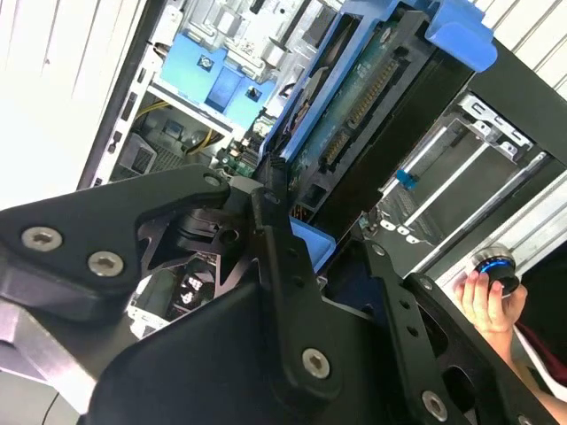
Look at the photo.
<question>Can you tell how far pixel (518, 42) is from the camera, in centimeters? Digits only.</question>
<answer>41.5</answer>
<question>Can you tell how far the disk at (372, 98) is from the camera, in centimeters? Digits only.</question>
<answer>10.9</answer>
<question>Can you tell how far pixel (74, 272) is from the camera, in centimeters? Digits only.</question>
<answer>6.2</answer>
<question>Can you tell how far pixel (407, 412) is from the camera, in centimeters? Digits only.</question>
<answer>6.6</answer>
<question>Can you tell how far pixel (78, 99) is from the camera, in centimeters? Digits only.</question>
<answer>45.7</answer>
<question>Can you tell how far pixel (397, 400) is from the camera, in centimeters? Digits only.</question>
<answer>6.9</answer>
